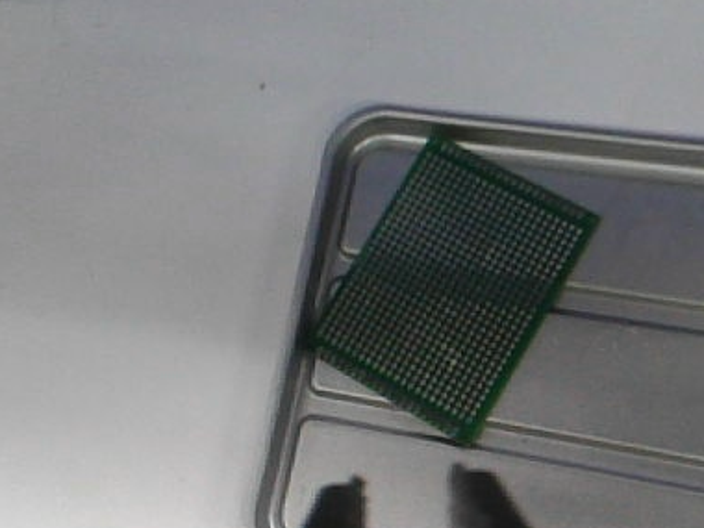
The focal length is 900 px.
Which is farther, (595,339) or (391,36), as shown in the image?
(391,36)

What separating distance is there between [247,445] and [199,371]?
0.028 m

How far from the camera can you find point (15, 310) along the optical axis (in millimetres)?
298

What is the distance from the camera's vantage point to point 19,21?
1.071ft

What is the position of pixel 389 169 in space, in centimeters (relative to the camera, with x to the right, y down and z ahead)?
(1.2, -2.9, 28.0)

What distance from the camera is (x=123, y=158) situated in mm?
304

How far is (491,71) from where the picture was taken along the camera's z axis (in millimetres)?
283

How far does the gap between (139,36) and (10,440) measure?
0.138 metres

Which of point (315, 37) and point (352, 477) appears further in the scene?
point (315, 37)

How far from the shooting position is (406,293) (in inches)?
10.55

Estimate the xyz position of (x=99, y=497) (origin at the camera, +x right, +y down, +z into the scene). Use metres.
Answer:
(-0.075, 0.070, 0.275)

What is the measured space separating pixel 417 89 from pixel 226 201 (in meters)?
0.070

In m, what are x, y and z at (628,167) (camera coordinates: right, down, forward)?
(0.081, -0.028, 0.263)

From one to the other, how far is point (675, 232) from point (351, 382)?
4.05 inches

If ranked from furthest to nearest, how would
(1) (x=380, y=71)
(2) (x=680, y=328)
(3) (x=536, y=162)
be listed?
(1) (x=380, y=71), (3) (x=536, y=162), (2) (x=680, y=328)

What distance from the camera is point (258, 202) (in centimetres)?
29.0

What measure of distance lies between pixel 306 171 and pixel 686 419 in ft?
0.445

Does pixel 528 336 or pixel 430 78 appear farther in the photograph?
pixel 430 78

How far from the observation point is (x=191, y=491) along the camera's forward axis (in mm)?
269

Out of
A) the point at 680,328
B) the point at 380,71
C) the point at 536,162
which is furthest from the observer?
the point at 380,71

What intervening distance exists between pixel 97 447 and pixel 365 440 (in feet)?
0.274

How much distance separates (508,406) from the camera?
9.99 inches

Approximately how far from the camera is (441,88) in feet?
0.936
